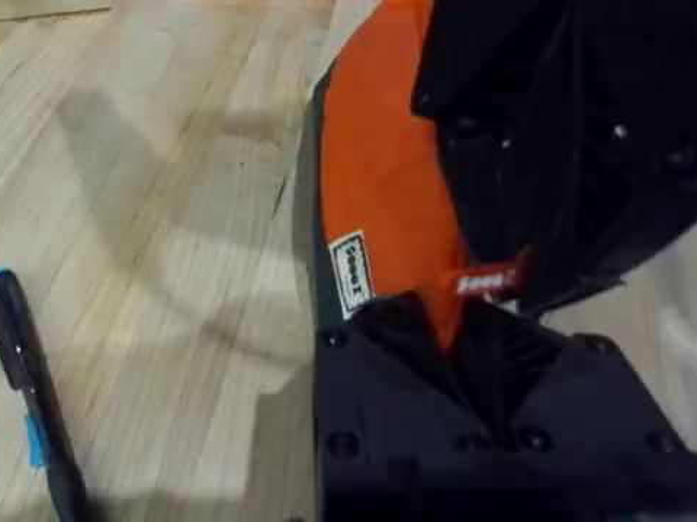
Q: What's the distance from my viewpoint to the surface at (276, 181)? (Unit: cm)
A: Around 30.2 centimetres.
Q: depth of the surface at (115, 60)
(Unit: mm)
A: Maybe 319 millimetres.
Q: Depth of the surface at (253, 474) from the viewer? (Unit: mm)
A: Estimated at 223 millimetres.
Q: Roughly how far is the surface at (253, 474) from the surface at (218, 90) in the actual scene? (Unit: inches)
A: Somewhere around 9.0 inches.
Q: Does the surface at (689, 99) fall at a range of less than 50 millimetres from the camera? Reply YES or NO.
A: NO
